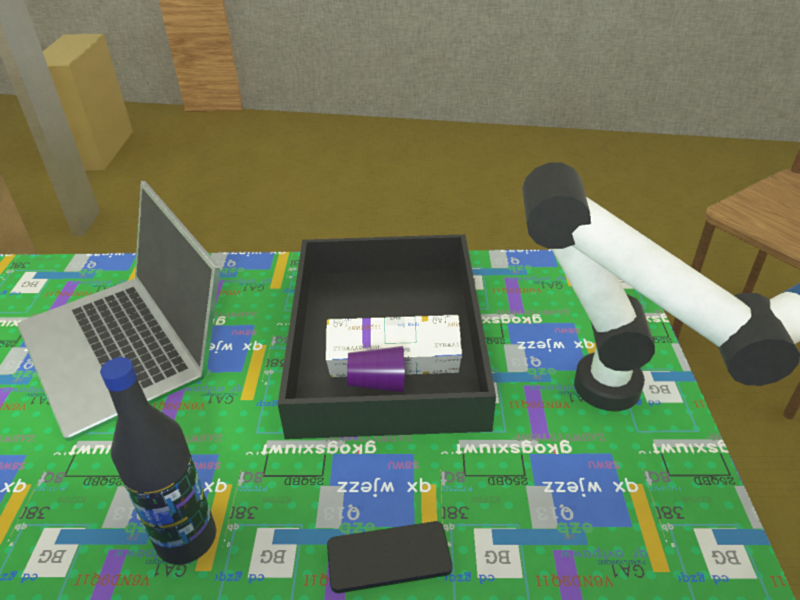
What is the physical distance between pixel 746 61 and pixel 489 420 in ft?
8.810

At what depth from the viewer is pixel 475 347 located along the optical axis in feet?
3.444

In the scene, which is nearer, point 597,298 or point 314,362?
point 597,298

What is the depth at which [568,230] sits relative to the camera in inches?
31.29

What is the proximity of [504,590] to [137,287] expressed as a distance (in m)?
0.833

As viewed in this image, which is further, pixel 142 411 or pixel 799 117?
pixel 799 117

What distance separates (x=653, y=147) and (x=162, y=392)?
2688 mm

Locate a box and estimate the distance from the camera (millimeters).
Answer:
[416,334], 1006 millimeters

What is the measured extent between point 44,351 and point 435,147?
7.509 ft

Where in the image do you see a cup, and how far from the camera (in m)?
(377,369), 0.927 m

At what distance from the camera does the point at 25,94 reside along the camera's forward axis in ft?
7.259

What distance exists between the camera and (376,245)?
3.993ft

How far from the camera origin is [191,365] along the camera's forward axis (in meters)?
1.057

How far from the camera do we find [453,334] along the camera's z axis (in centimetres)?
100.5

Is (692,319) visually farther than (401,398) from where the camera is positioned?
No

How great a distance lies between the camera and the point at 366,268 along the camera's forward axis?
1.250m

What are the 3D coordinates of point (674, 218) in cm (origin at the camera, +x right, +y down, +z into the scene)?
(107.3, -31.9, 258.8)

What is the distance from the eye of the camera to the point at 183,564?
2.651 ft

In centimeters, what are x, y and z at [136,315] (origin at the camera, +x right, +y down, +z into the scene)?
(-45.9, 2.7, 115.4)
